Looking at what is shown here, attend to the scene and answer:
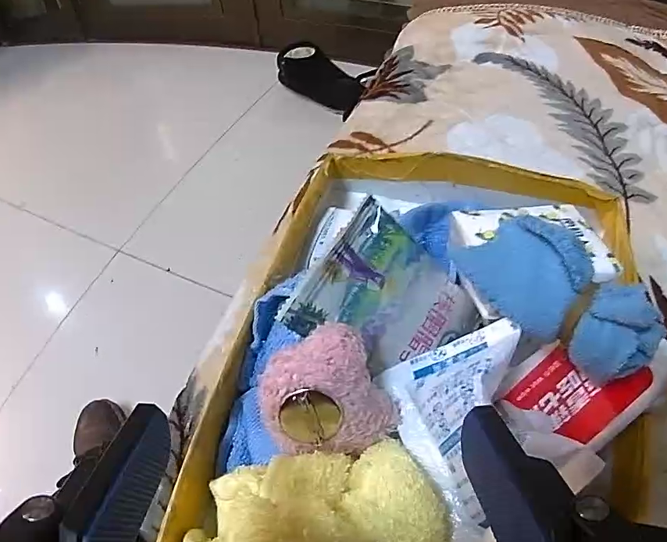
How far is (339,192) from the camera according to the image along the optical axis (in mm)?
308

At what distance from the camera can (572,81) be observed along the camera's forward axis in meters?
0.391

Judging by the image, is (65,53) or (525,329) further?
(65,53)

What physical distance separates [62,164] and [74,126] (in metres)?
0.183

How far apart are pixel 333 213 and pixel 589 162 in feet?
0.689

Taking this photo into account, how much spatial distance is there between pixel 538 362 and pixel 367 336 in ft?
0.234

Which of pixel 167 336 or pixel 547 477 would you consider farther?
pixel 167 336

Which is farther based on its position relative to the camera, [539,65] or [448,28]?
[448,28]

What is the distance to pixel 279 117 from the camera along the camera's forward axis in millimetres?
1098

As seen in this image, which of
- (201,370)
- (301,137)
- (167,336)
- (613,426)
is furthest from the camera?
(301,137)

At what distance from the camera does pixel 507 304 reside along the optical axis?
0.527 feet

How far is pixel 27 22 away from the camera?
1.637 metres

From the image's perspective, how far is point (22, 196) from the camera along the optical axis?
101.2 centimetres

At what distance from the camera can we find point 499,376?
6.51 inches

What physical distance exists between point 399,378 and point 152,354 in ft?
2.069

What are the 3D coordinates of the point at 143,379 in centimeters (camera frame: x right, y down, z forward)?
(-29.7, 17.0, 69.8)

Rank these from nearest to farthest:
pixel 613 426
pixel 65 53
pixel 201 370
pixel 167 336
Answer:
pixel 613 426 < pixel 201 370 < pixel 167 336 < pixel 65 53

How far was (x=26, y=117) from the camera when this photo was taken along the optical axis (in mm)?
1276

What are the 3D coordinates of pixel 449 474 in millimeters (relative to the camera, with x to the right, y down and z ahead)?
(43, 73, 160)

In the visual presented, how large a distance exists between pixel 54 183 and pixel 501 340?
116.6 cm

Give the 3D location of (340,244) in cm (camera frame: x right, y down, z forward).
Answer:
(0.3, -1.1, 20.2)

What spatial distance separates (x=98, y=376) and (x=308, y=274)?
650 mm

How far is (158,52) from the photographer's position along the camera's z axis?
141.4 centimetres
